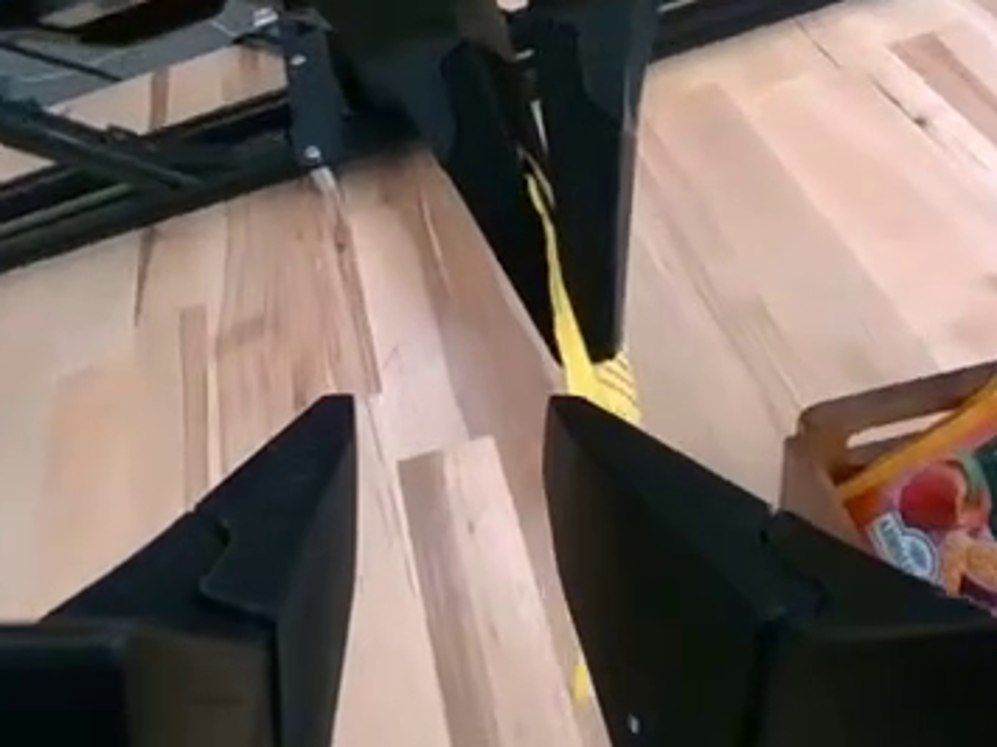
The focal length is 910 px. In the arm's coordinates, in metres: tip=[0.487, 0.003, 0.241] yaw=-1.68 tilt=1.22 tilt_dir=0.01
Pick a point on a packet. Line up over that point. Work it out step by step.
Packet: at (984, 509)
Going straight down, the gripper lands: below the image
Gap right in the image ~ 0.116 m
Gap up in the image ~ 0.083 m
Image right, in the arm's axes = (cos(yaw), sin(yaw)) = (cos(-1.68), sin(-1.68)) = (-0.109, -0.994)
Image up, in the arm's axes = (-sin(yaw), cos(yaw)) = (0.994, -0.109)
Move = gap right * image right + gap up * image up = 0.116 * (-0.109, -0.994) + 0.083 * (0.994, -0.109) = (0.070, -0.124) m
New position = tip + move = (0.487, 0.003) + (0.070, -0.124) = (0.557, -0.121) m
Length of the move = sqrt(0.070**2 + (-0.124)**2) = 0.142 m
Lined up before the move (within 0.02 m)? 0.142 >= 0.02, so no
